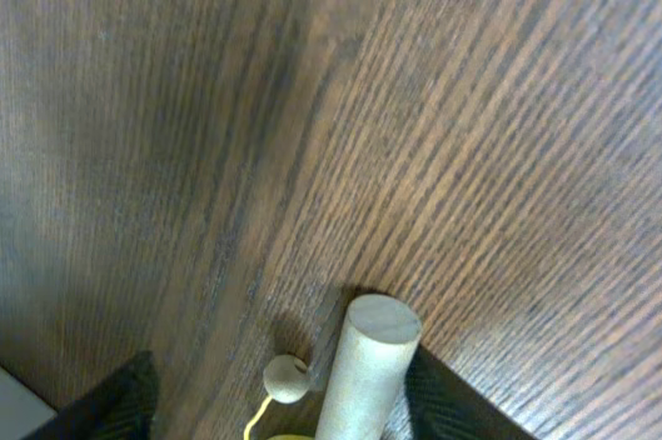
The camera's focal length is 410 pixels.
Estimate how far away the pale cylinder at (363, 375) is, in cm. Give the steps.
Physical size ≈ 1.5 cm
Edges: (333, 368), (401, 385)
Size in pixels = √((401 − 333)² + (385 − 368)²) = 70 px
Depth = focal length × physical size / size in pixels = 410 × 1.5 / 70 = 8.8 cm
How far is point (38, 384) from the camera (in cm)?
19.0
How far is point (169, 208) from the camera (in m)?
0.113
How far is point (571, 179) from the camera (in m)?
0.071
